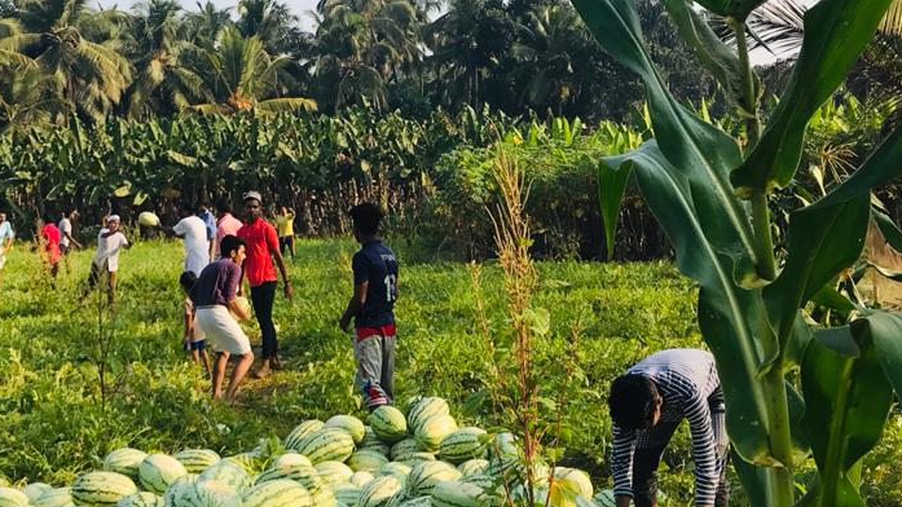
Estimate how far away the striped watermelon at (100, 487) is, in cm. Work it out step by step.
Opposite edges: (70, 489), (137, 488)
Real span ~ 35.8 cm
Apparent span = sqrt((137 - 70)**2 + (489 - 488)**2) = 67 px
Focal length ~ 1080 px
Distance from the camera = focal length * real span / apparent span = 1080 * 35.8 / 67 = 577.1 cm
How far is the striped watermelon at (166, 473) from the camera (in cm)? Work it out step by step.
Opposite edges: (137, 474), (189, 474)
Real span ~ 27.9 cm
Apparent span = 189 - 137 = 52 px
Distance from the camera = focal length * real span / apparent span = 1080 * 27.9 / 52 = 579.5 cm
